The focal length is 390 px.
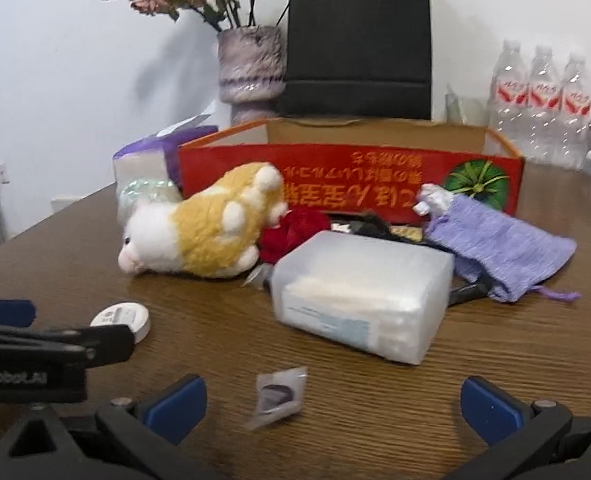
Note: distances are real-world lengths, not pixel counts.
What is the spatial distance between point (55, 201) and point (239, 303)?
51.89 inches

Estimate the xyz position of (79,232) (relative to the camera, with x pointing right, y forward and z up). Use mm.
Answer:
(-257, 416, 16)

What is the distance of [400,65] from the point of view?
0.586m

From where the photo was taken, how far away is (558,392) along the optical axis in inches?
5.94

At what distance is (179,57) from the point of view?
0.855 m

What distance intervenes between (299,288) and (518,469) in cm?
15.1

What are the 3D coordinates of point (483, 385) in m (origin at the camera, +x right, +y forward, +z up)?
(0.061, 0.110, -0.046)

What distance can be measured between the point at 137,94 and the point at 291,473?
3.382 ft

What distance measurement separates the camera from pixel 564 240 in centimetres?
28.0

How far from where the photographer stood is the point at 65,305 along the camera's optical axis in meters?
0.265

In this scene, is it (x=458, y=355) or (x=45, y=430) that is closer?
(x=45, y=430)

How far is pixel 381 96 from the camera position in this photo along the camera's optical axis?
618 millimetres

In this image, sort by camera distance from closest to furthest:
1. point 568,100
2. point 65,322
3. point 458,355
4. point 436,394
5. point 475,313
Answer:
point 436,394 < point 458,355 < point 475,313 < point 65,322 < point 568,100

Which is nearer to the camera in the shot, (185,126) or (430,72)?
(185,126)

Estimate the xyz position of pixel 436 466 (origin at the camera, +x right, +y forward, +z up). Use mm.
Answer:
(55, 129, -89)

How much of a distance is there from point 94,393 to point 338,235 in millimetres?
167

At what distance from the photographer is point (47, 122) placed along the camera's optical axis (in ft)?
3.656

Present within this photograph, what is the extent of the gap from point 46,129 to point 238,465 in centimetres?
139.4

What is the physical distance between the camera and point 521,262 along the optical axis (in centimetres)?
23.9

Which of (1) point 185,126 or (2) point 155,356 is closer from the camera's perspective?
(2) point 155,356

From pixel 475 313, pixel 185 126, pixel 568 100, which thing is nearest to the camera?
pixel 475 313

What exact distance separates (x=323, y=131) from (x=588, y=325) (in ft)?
1.458

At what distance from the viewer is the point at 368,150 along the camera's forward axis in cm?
32.2
